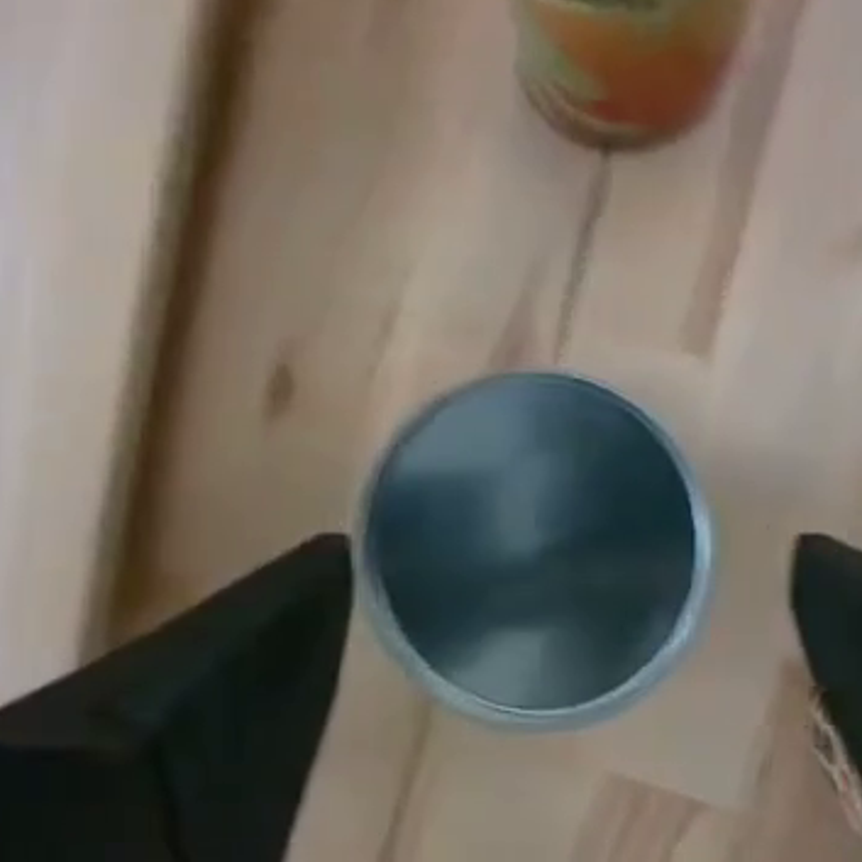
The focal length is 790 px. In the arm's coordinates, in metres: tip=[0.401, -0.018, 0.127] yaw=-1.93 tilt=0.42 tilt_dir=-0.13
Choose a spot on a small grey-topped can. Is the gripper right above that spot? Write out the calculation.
Small grey-topped can: at (531, 511)
Going straight down, the gripper lands at: (578, 549)
Error right in the image ≈ -0.008 m
Error up in the image ≈ 0.007 m
Image right, in the arm's axes = (cos(yaw), sin(yaw)) = (cos(-1.93), sin(-1.93)) = (-0.352, -0.936)
Image up, in the arm's axes = (-sin(yaw), cos(yaw)) = (0.936, -0.352)
Move = error right × image right + error up × image up = -0.008 × (-0.352, -0.936) + 0.007 × (0.936, -0.352) = (0.009, 0.005) m
New position = tip + move = (0.401, -0.018) + (0.009, 0.005) = (0.410, -0.013) m
Distance to move = √(0.009² + 0.005²) = 0.010 m
Lined up (within 0.02 m)? 0.010 < 0.02, so yes
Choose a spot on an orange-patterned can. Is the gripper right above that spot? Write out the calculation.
Orange-patterned can: at (623, 42)
Going straight down, the gripper lands at: (578, 549)
Error right in the image ≈ 0.011 m
Error up in the image ≈ 0.105 m
Image right, in the arm's axes = (cos(yaw), sin(yaw)) = (cos(-1.93), sin(-1.93)) = (-0.352, -0.936)
Image up, in the arm's axes = (-sin(yaw), cos(yaw)) = (0.936, -0.352)
Move = error right × image right + error up × image up = 0.011 × (-0.352, -0.936) + 0.105 × (0.936, -0.352) = (0.094, -0.047) m
New position = tip + move = (0.401, -0.018) + (0.094, -0.047) = (0.495, -0.065) m
Distance to move = √(0.094² + (-0.047)²) = 0.105 m
Lined up (within 0.02 m)? 0.105 ≥ 0.02, so no
